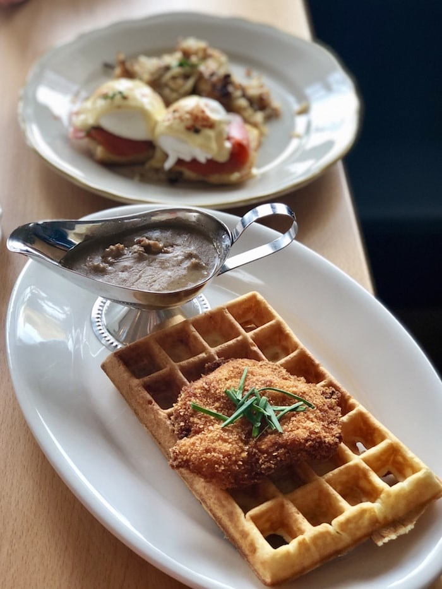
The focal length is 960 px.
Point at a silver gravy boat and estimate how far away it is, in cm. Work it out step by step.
Pixel: (143, 303)
Endpoints: (12, 250), (292, 240)
Size in the image = sqrt((292 - 12)^2 + (250 - 240)^2) = 280 px
Actual size ≈ 16.9 cm
Distance = focal length * actual size / size in the image = 960 * 16.9 / 280 = 57.9 cm
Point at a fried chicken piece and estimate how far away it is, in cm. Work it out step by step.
Pixel: (237, 438)
Endpoints: (177, 434), (340, 414)
Size in the image = sqrt((340 - 177)^2 + (434 - 414)^2) = 164 px
Actual size ≈ 8.4 cm
Distance = focal length * actual size / size in the image = 960 * 8.4 / 164 = 49.2 cm
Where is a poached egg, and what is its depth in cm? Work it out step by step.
Pixel: (122, 110)
Endpoints: (74, 114), (165, 107)
Size in the image = sqrt((165 - 74)^2 + (114 - 107)^2) = 91 px
Actual size ≈ 7.1 cm
Distance = focal length * actual size / size in the image = 960 * 7.1 / 91 = 74.9 cm
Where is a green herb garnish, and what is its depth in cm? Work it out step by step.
Pixel: (256, 407)
Endpoints: (191, 406), (313, 408)
Size in the image = sqrt((313 - 191)^2 + (408 - 406)^2) = 122 px
Actual size ≈ 6.3 cm
Distance = focal length * actual size / size in the image = 960 * 6.3 / 122 = 49.6 cm
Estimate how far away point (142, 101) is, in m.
0.743
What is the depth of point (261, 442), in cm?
48.7
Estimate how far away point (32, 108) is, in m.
0.767
